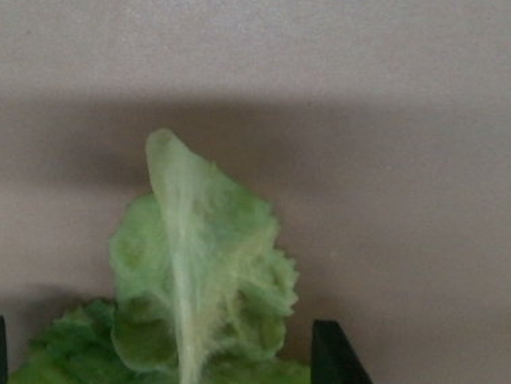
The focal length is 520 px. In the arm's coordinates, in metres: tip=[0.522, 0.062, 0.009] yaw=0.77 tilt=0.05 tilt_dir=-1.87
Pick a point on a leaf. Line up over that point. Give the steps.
Leaf: at (195, 330)
Going straight down, the gripper lands at: (165, 328)
Error right in the picture ≈ 0.011 m
Error up in the picture ≈ 0.002 m
Picture right, in the arm's axes = (cos(yaw), sin(yaw)) = (cos(0.77), sin(0.77)) = (0.718, 0.696)
Picture up, in the arm's axes = (-sin(yaw), cos(yaw)) = (-0.696, 0.718)
Move = error right × picture right + error up × picture up = 0.011 × (0.718, 0.696) + 0.002 × (-0.696, 0.718) = (0.007, 0.009) m
New position = tip + move = (0.522, 0.062) + (0.007, 0.009) = (0.529, 0.071) m
Distance to move = √(0.007² + 0.009²) = 0.011 m
Lined up already (within 0.02 m)? 0.011 < 0.02, so yes
